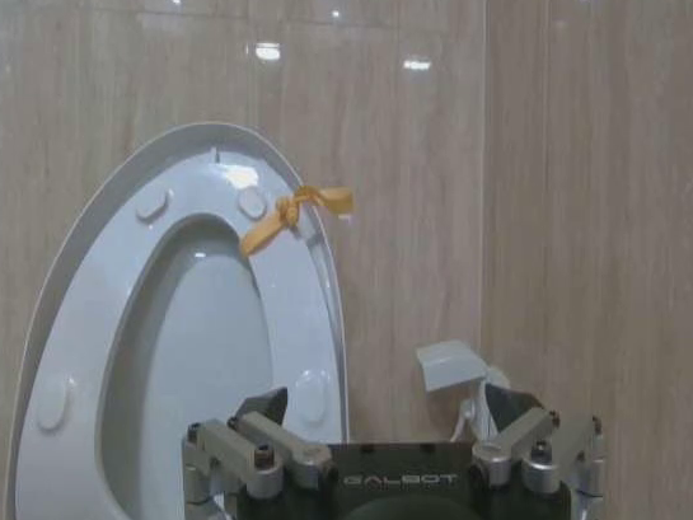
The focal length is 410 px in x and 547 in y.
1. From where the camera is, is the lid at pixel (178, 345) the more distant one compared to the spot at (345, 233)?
no
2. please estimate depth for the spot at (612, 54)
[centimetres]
roughly 44.5 centimetres
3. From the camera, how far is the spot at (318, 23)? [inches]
roughly 31.9 inches
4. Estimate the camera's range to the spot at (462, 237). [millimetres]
roughly 826 millimetres
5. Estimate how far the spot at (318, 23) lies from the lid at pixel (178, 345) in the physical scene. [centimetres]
roughly 52.9 centimetres
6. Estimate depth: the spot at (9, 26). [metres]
roughly 0.802 metres
